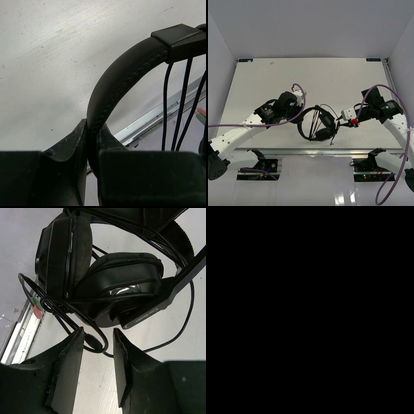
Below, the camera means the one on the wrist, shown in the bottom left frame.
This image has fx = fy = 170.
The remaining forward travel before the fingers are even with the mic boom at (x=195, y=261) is 37 mm.
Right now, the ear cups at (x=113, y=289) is 42 mm from the gripper tips.
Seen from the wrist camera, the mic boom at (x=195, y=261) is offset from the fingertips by 79 mm right.
